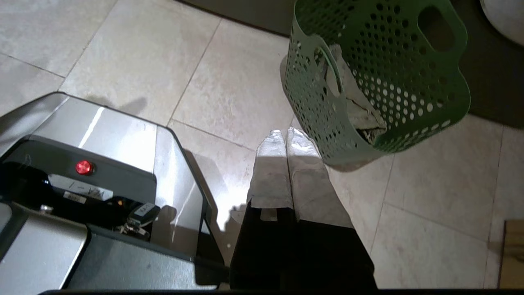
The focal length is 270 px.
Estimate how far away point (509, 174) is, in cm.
82.5
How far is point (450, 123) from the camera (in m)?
0.528
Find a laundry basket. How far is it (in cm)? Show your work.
Pixel: (408, 76)
Opposite edges: (283, 82), (465, 82)
Size in pixels = 465 - 283 = 182 px
Actual size ≈ 42.3 cm
Distance from the camera = focal length × actual size / size in pixels = 270 × 42.3 / 182 = 62.8 cm
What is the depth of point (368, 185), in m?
0.775
